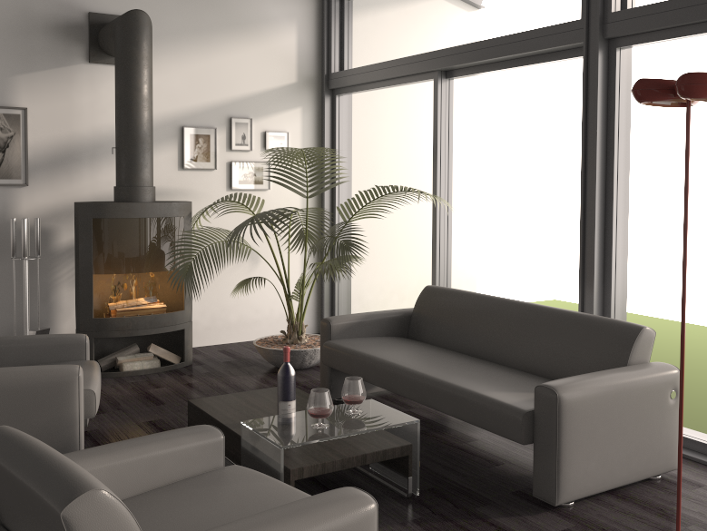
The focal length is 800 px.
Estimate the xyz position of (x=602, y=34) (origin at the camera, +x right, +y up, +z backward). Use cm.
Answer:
(141, 130, -443)

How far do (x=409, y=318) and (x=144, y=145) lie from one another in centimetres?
228

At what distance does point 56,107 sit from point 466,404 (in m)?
4.03

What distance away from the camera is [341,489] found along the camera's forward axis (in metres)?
2.31

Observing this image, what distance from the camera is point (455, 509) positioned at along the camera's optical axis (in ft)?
11.5

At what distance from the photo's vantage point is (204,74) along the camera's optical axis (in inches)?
262

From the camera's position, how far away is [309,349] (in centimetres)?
587

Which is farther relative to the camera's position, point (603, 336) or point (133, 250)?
point (133, 250)

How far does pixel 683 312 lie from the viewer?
9.63ft

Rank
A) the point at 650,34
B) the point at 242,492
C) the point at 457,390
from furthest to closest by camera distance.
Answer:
the point at 650,34, the point at 457,390, the point at 242,492

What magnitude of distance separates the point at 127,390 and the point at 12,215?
65.4 inches

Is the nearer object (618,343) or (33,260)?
(618,343)

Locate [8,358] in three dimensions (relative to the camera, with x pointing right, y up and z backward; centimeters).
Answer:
(-185, -49, -443)

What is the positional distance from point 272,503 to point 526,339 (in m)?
2.26

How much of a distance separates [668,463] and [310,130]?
4.44m

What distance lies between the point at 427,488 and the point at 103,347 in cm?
325

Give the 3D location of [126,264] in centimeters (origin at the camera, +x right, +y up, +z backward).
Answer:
(-160, 1, -576)

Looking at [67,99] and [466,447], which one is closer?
[466,447]

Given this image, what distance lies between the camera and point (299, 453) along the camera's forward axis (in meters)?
3.48

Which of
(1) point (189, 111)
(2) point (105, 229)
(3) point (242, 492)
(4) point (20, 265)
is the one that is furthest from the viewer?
(1) point (189, 111)

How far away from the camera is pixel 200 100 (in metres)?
6.65

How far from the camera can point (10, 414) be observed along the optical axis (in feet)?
12.1

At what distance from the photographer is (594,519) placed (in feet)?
11.1
